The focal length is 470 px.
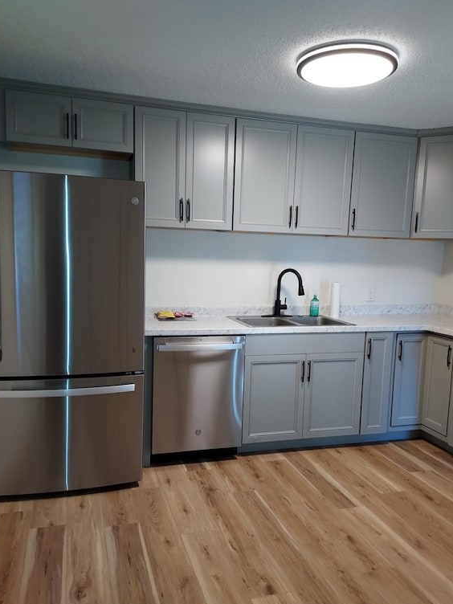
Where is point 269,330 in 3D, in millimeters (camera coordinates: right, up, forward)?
(278, -186, 3063)

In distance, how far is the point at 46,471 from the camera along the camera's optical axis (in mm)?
2533

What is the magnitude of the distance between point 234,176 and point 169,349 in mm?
1256

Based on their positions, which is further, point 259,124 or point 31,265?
point 259,124

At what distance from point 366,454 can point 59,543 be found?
211 centimetres

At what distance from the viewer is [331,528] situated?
2354mm

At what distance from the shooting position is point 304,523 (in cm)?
240

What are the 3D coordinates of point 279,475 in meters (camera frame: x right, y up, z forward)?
(0.33, -1.08, 2.93)

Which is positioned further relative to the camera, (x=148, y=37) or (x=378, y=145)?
(x=378, y=145)

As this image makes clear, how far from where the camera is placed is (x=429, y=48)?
2182mm

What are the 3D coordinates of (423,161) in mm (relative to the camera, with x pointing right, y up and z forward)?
(1478, 1049, 3589)

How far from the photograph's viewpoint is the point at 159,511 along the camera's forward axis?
247cm

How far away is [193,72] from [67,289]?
1.34 meters

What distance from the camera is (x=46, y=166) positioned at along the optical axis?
310 centimetres

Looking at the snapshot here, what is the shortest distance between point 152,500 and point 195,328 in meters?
1.02

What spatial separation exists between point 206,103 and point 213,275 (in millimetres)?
1180

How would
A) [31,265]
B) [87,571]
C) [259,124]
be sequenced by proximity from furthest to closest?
1. [259,124]
2. [31,265]
3. [87,571]

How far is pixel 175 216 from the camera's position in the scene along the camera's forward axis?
3.12 metres

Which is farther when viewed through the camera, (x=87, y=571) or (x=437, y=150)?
(x=437, y=150)

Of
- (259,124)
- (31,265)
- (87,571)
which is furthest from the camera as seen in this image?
(259,124)

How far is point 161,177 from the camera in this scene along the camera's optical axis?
3.06 m

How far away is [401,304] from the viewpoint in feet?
13.2

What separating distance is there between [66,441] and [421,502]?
2.02 meters
